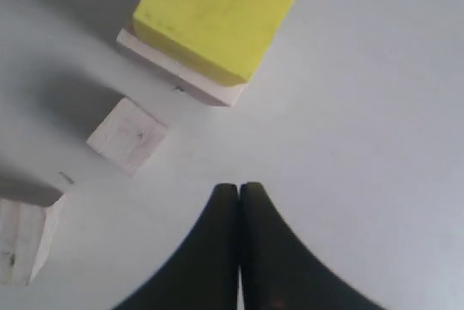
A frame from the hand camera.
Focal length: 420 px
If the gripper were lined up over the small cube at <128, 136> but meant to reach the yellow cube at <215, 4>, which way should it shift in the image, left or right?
right

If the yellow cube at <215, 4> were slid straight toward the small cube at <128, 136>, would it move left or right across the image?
left

